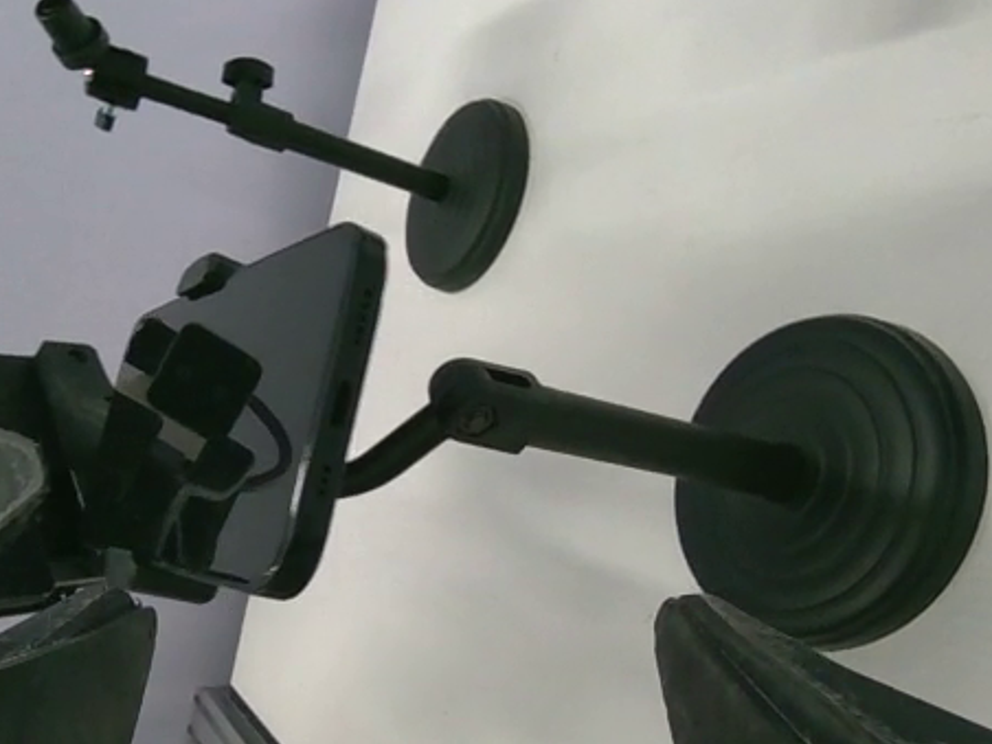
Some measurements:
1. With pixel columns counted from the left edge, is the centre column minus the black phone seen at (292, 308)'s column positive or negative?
positive
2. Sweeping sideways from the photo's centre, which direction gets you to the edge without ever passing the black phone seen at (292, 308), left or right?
right
